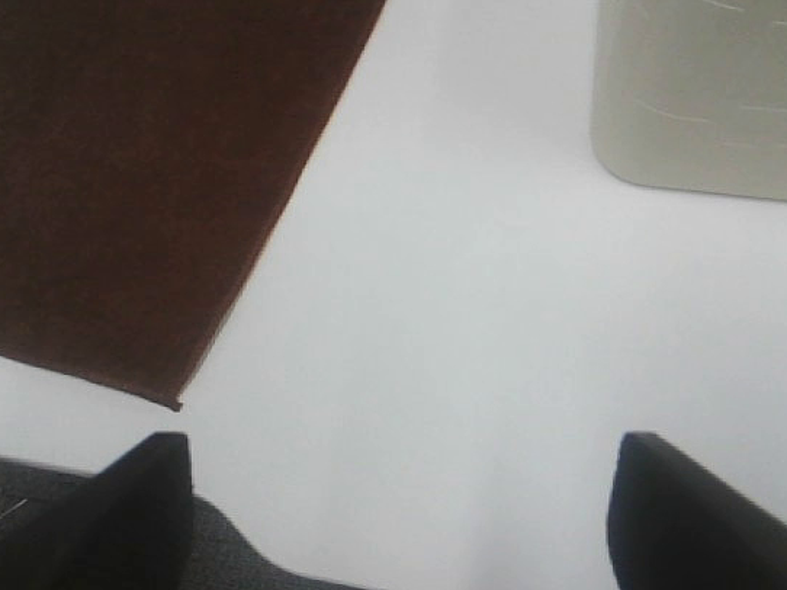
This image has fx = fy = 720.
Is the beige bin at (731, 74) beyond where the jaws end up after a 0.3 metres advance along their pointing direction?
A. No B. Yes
A
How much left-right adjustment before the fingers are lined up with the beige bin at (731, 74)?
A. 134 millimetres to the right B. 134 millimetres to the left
A
